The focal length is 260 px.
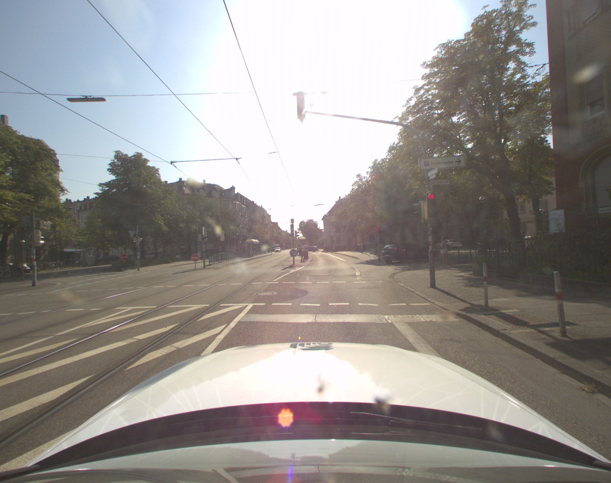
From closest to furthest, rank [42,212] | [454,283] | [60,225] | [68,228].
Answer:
[454,283]
[42,212]
[60,225]
[68,228]

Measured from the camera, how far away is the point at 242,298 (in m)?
7.65

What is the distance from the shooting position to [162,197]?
106 feet

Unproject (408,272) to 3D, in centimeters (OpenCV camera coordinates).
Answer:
(527, 156, 1336)

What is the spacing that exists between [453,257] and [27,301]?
25.7 metres

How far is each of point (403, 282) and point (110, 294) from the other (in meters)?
11.1

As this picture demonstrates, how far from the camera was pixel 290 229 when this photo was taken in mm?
21349

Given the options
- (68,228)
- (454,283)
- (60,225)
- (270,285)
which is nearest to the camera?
(454,283)

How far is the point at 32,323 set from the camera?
5995mm

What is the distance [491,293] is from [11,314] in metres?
13.0

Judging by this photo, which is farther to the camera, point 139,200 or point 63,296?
point 139,200

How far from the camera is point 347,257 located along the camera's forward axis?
104 feet

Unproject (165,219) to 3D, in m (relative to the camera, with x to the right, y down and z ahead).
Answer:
(-18.61, -2.82, 35.00)

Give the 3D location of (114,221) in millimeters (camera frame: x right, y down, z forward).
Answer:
(-21455, -2181, 29593)

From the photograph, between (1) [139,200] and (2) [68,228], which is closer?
(1) [139,200]

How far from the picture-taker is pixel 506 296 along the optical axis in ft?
21.1

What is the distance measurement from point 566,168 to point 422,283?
9.61 m

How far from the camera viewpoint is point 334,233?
76.4 m

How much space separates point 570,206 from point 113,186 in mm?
36996

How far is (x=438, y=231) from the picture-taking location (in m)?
57.4

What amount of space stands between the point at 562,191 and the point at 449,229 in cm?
4014

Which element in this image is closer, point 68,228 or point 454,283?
point 454,283

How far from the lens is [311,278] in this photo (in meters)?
12.0
